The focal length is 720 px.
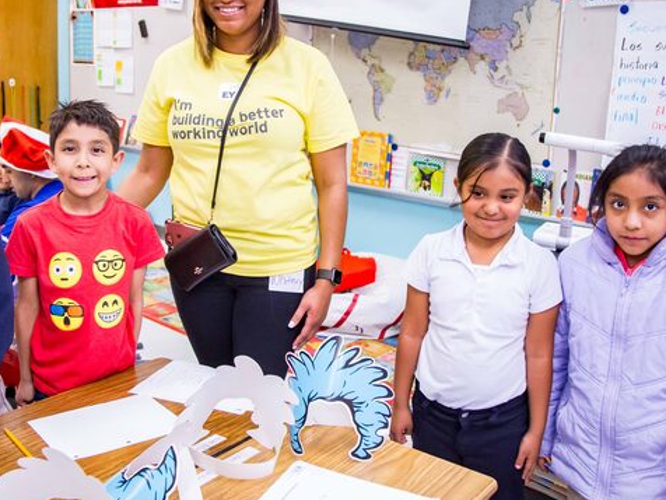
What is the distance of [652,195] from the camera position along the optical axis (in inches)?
57.6

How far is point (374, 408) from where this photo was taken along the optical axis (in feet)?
4.17

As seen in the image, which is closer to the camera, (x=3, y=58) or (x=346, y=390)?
(x=346, y=390)

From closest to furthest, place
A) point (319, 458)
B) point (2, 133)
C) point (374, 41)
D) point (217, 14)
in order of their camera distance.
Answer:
point (319, 458) → point (217, 14) → point (2, 133) → point (374, 41)

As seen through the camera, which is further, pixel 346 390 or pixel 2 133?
pixel 2 133

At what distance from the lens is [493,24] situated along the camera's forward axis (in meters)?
3.00

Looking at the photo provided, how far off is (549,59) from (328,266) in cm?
172

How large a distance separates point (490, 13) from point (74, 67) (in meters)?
3.31

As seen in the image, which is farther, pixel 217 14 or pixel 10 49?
pixel 10 49

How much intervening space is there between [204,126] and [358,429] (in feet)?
2.33

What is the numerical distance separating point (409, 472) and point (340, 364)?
0.69 ft

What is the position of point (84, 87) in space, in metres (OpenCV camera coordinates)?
(-1.79, -1.17, 5.04)

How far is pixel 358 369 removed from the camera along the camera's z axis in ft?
4.19

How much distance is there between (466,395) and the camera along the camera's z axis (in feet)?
5.24

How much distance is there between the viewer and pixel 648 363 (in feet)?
4.92

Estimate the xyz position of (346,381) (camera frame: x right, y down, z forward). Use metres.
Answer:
(0.02, 0.23, 1.28)

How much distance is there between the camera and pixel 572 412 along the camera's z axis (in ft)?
5.26

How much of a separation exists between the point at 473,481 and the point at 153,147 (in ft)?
3.42

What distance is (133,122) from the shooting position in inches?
186

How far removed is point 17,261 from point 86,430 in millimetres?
452

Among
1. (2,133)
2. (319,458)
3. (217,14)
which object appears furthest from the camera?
(2,133)

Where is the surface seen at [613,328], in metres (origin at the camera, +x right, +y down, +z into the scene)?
(0.58, 0.16, 1.54)

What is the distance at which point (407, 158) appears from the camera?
336 cm
